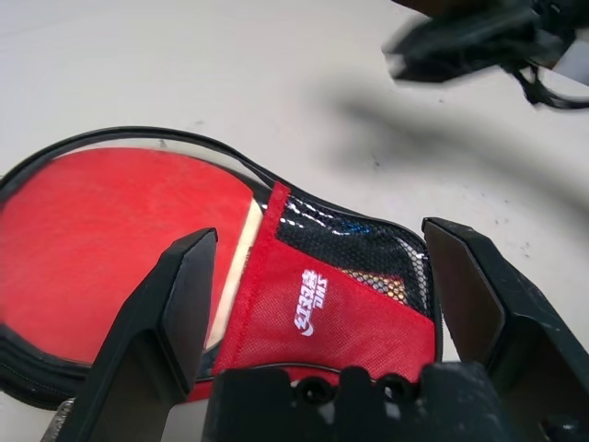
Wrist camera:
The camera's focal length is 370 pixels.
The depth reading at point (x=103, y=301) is nineteen centimetres.
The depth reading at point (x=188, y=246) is ten centimetres.
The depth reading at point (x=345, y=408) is six centimetres.
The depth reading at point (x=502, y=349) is eight centimetres.
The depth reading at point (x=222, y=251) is twenty-three centimetres.
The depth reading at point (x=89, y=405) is six centimetres.
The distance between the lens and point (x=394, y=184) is thirty-four centimetres.
